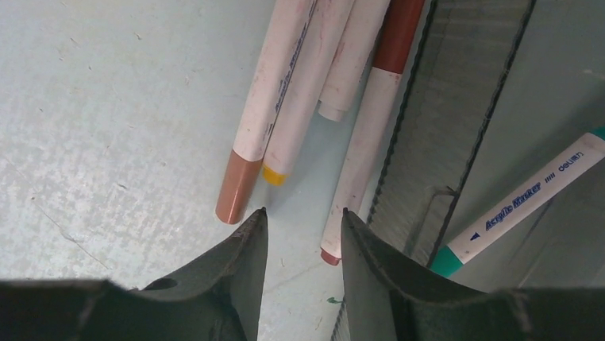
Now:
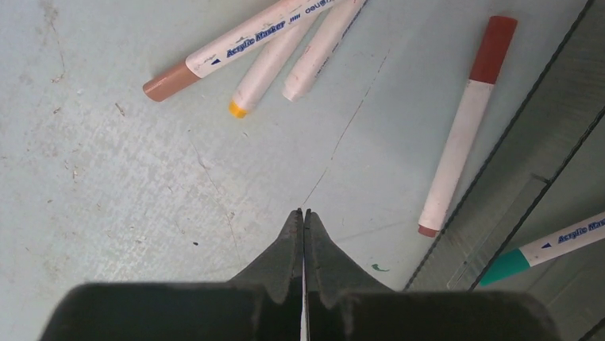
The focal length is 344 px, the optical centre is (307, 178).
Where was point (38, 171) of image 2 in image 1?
out of view
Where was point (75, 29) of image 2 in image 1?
out of view
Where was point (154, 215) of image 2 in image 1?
hidden
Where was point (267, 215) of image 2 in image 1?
hidden
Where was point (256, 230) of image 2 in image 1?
hidden
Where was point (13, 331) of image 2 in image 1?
out of view
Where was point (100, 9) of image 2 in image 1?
out of view
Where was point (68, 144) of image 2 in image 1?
out of view
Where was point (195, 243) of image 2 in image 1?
hidden
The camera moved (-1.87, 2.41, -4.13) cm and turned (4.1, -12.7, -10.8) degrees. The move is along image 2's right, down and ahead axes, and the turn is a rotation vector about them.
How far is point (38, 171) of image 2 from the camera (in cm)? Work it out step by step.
Same point in image 1: out of view, so can't triangulate
Depth by eye ~ 21.1 cm
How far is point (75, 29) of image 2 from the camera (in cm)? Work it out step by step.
Same point in image 1: out of view, so can't triangulate
Depth by eye ~ 17.7 cm
